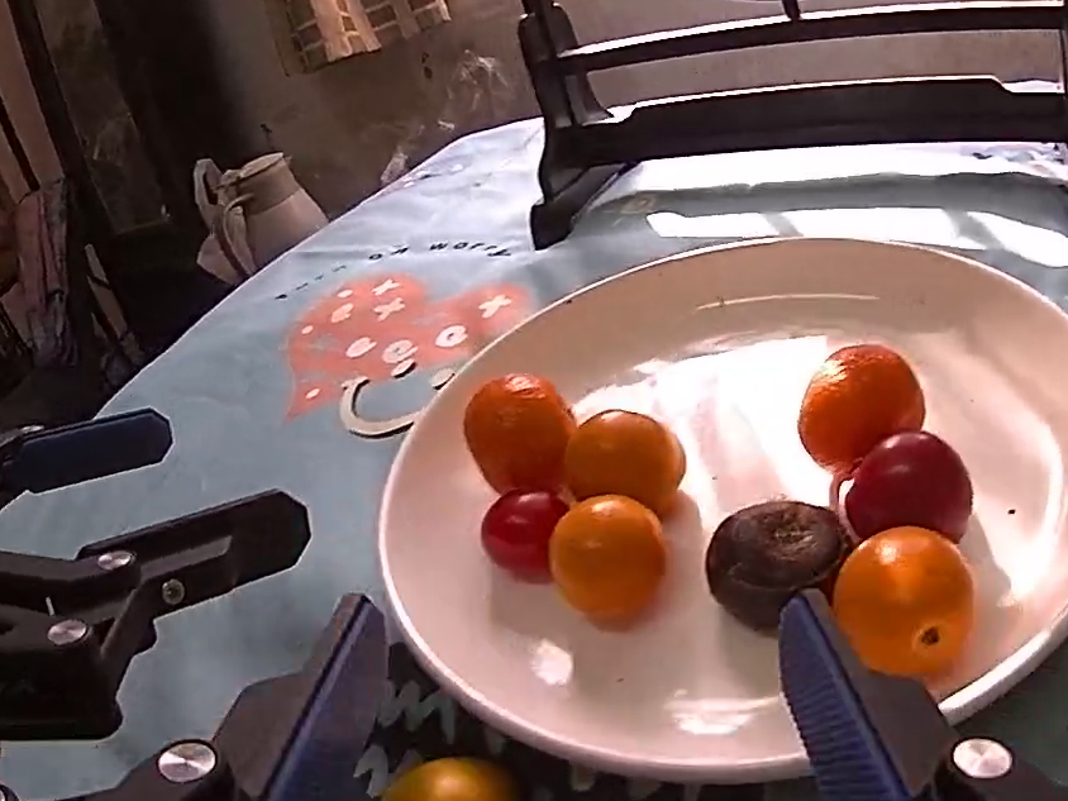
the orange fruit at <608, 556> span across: 3.4 centimetres
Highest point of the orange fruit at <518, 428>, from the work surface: 4.6 centimetres
